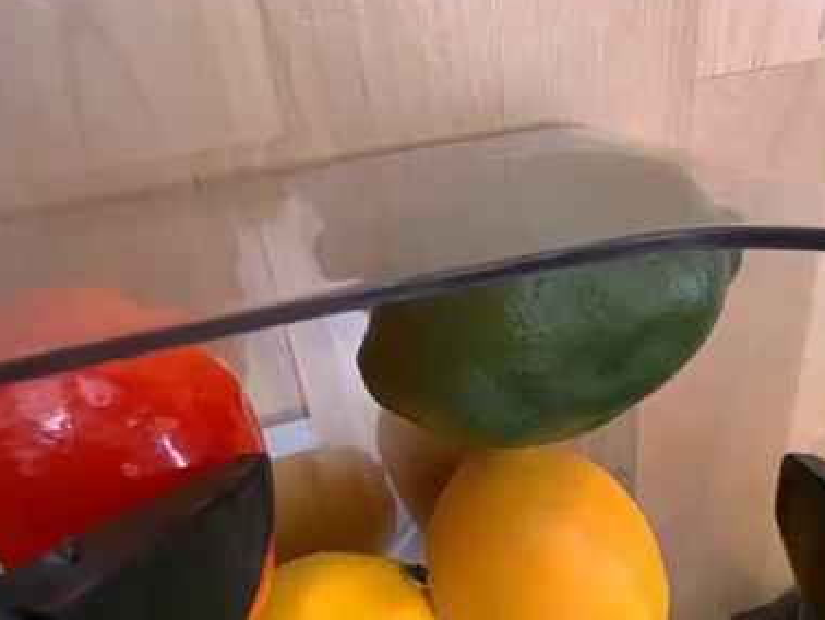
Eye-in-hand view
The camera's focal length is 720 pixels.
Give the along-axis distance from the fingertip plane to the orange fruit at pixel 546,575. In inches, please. Around 1.3in to go.
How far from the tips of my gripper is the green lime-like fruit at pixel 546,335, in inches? It measures 1.0in.
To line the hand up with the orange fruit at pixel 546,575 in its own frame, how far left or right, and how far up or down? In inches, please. The gripper should go 0.3in to the right and 1.6in down.
